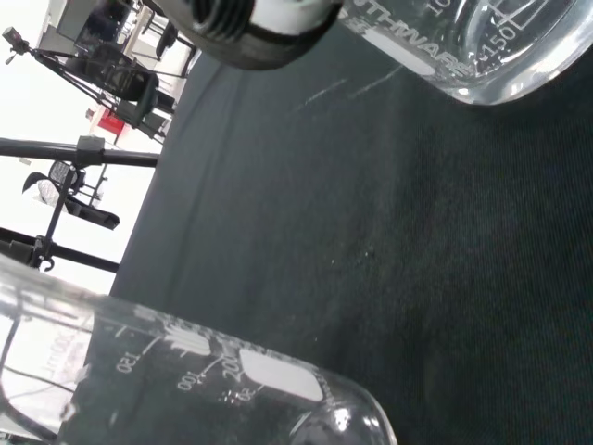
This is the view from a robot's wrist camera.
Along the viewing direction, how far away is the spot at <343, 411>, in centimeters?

12.7 centimeters or so.

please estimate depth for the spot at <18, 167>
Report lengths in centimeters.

Close to 354.4 centimeters.

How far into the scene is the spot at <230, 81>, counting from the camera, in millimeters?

That's 493 millimeters.

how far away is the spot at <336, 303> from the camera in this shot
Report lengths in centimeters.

Roughly 18.4 centimeters.

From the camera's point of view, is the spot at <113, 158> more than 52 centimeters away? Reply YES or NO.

YES.

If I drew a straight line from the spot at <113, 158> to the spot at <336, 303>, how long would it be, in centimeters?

That's roughly 59.2 centimeters.

